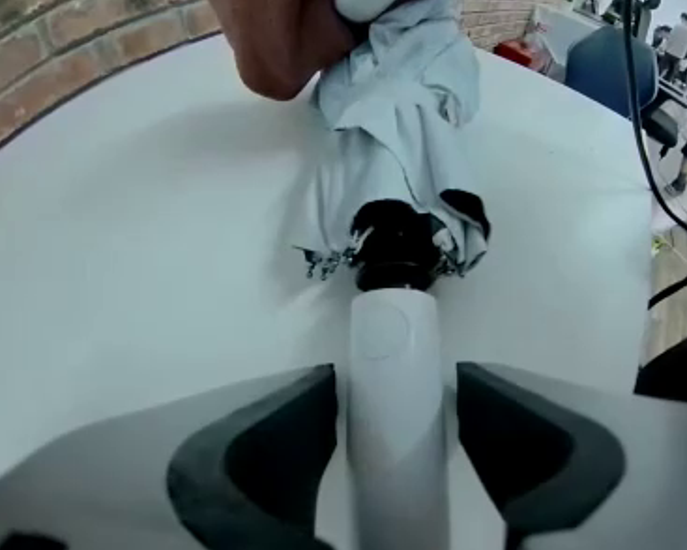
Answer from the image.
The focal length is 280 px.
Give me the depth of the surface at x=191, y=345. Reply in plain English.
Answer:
13 centimeters.
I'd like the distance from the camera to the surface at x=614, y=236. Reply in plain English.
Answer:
Looks like 15 centimeters.
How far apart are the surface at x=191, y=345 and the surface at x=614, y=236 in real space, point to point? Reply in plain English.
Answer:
My estimate is 27 centimeters.
